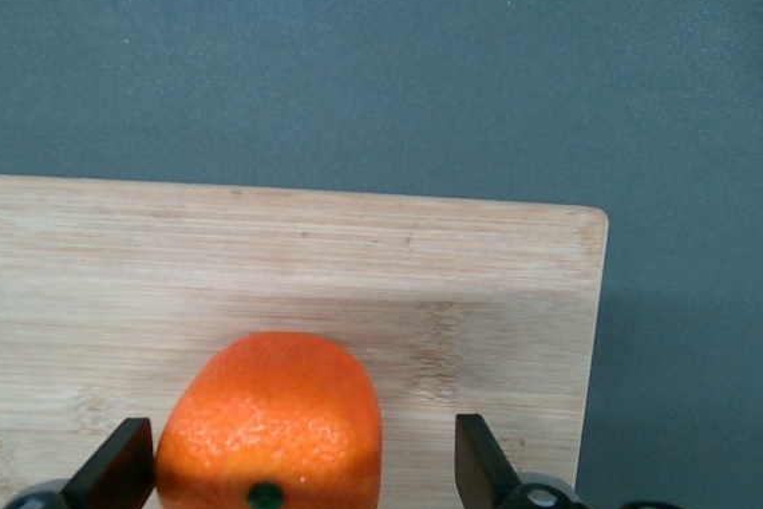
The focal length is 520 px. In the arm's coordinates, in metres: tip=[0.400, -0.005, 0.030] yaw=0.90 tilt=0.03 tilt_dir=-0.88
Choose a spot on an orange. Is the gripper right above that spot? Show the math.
Orange: pixel (271, 449)
Where the gripper would land: (306, 449)
Error right in the image ≈ -0.007 m
Error up in the image ≈ 0.016 m
Image right, in the arm's axes = (cos(yaw), sin(yaw)) = (cos(0.90), sin(0.90)) = (0.622, 0.783)
Image up, in the arm's axes = (-sin(yaw), cos(yaw)) = (-0.783, 0.622)
Move = error right × image right + error up × image up = -0.007 × (0.622, 0.783) + 0.016 × (-0.783, 0.622) = (-0.017, 0.004) m
Target = tip + move = (0.400, -0.005) + (-0.017, 0.004) = (0.383, -0.001) m
Length of the move = √((-0.017)² + 0.004²) = 0.017 m
Lined up (within 0.02 m)? 0.017 < 0.02, so yes
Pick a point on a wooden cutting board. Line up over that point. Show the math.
Wooden cutting board: pixel (71, 302)
Where the gripper would land: (306, 449)
Error right in the image ≈ -0.083 m
Error up in the image ≈ 0.044 m
Image right, in the arm's axes = (cos(yaw), sin(yaw)) = (cos(0.90), sin(0.90)) = (0.622, 0.783)
Image up, in the arm's axes = (-sin(yaw), cos(yaw)) = (-0.783, 0.622)
Move = error right × image right + error up × image up = -0.083 × (0.622, 0.783) + 0.044 × (-0.783, 0.622) = (-0.086, -0.038) m
Target = tip + move = (0.400, -0.005) + (-0.086, -0.038) = (0.314, -0.043) m
Length of the move = √((-0.086)² + (-0.038)²) = 0.094 m
Lined up to begin with (within 0.02 m)? 0.094 ≥ 0.02, so no
